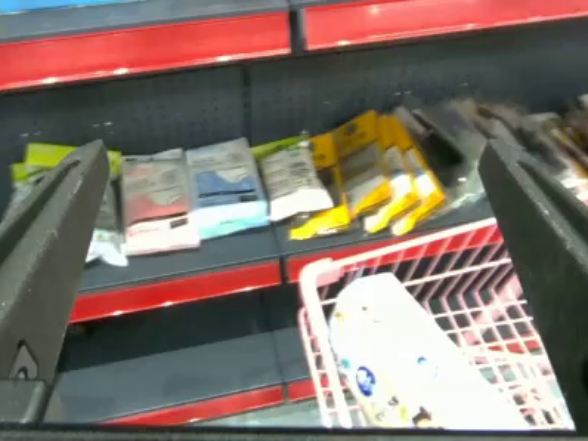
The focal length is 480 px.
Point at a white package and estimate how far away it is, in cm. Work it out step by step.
Position in the image: (300, 196)
Edge pixels: (266, 191), (316, 174)
Apparent size = sqrt((316 - 266)**2 + (191 - 174)**2) = 53 px
Physical size ~ 8.9 cm
Distance = focal length * physical size / apparent size = 480 * 8.9 / 53 = 80.6 cm
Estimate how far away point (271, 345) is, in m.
1.054
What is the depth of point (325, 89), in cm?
88.3
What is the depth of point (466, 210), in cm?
77.4
